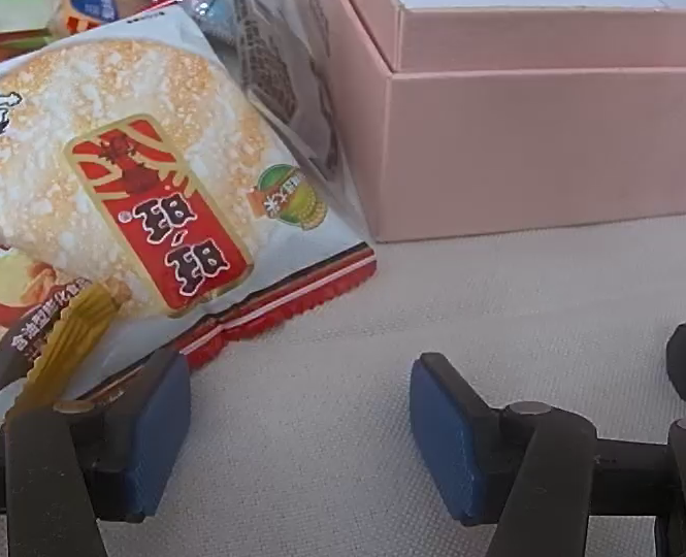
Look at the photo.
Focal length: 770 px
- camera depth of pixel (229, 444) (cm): 15.8
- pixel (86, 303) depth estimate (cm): 14.7
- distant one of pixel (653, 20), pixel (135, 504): pixel (653, 20)
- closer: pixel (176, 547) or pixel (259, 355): pixel (176, 547)
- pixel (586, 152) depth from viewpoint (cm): 20.1
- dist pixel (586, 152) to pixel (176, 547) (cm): 14.3
